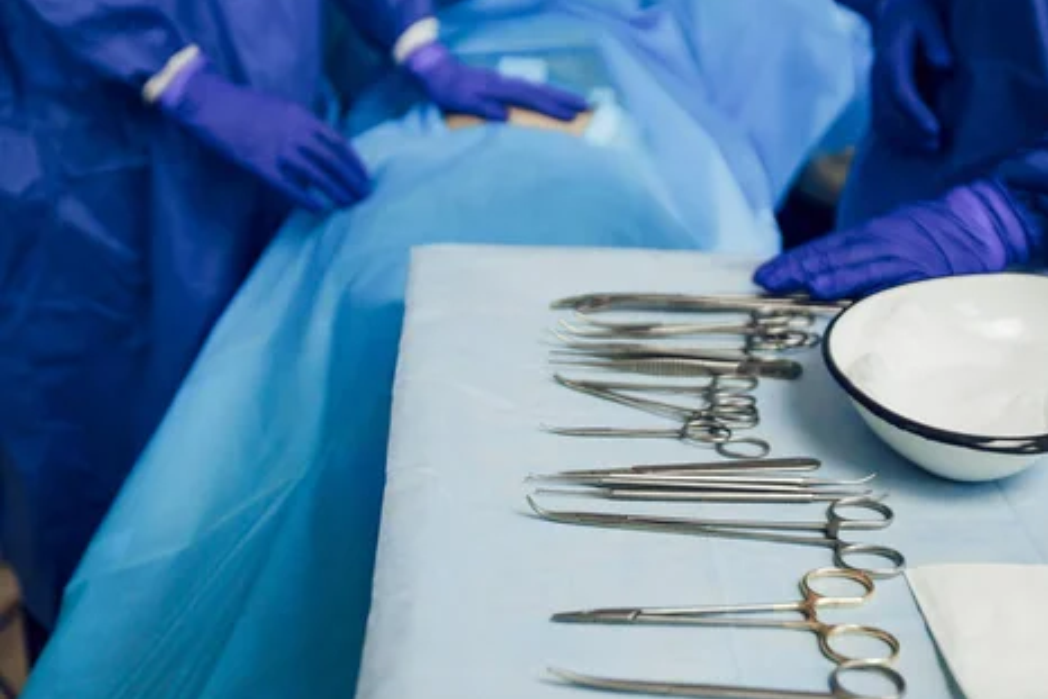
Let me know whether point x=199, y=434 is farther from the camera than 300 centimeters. no
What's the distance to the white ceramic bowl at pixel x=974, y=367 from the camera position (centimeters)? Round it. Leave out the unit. 109
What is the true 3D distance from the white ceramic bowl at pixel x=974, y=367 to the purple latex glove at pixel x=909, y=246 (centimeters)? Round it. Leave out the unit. 14
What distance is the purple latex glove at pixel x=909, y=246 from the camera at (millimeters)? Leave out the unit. 1207
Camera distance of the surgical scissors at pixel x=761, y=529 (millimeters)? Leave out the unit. 958
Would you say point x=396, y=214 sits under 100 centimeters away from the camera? no
